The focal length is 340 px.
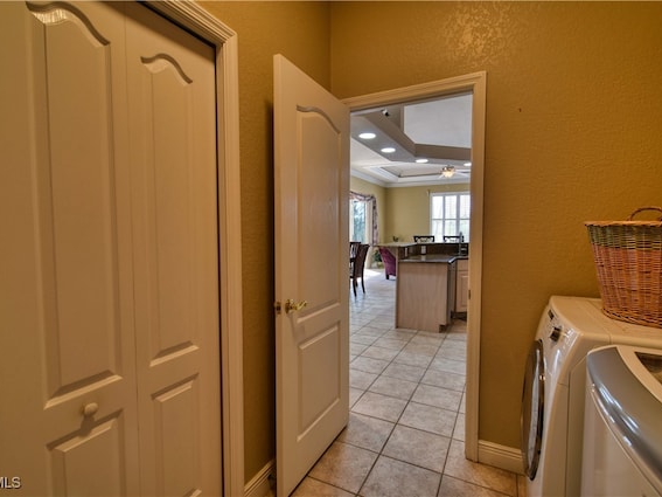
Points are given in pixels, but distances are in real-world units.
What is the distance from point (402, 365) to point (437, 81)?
237cm

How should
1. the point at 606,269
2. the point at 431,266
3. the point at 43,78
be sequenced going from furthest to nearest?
the point at 431,266, the point at 606,269, the point at 43,78

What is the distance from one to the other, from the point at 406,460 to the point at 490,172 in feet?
5.18

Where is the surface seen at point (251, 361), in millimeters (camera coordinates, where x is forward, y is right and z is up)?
(1488, -355, -503)

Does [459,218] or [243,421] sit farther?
[459,218]

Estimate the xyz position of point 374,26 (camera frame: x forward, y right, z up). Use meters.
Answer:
(1.96, 0.24, 1.27)

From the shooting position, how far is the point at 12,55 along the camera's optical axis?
73 centimetres

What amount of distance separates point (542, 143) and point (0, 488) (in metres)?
2.25

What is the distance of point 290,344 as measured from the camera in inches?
59.2

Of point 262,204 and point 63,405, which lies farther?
point 262,204

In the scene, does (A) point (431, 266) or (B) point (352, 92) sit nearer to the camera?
(B) point (352, 92)

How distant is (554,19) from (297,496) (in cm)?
251

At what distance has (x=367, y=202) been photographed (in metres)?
9.67

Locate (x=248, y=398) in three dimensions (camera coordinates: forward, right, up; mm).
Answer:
(1472, -367, -657)

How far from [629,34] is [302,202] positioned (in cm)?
157

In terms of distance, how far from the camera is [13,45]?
0.73 meters

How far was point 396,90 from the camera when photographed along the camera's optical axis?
6.27ft

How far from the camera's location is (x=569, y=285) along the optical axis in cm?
166

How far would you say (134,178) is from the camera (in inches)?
39.4

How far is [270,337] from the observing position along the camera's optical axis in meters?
1.60

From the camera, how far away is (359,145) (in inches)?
229

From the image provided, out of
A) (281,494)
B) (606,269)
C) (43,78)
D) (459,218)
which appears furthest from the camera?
(459,218)

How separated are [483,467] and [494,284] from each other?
37.9 inches
